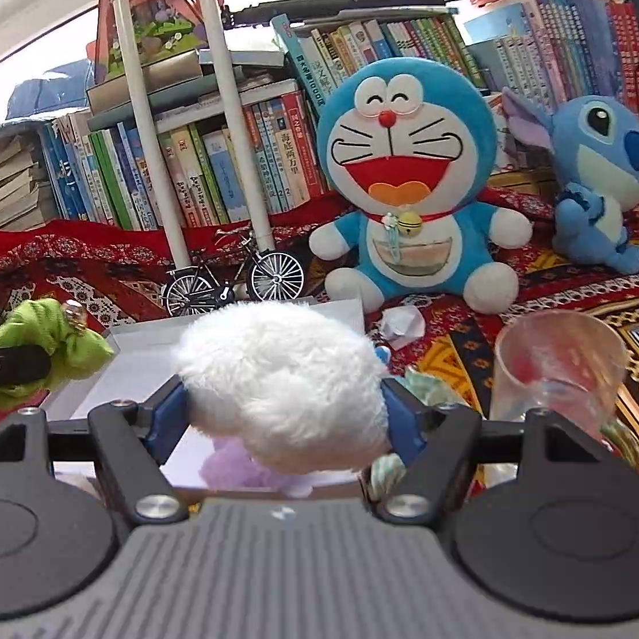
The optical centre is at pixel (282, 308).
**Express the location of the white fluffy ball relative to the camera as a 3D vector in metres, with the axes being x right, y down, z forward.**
[0.000, 0.032, 0.127]

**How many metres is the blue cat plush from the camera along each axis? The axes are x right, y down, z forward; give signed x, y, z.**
[0.110, -0.079, 0.359]

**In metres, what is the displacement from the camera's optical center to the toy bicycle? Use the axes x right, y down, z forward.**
[-0.063, -0.002, 0.519]

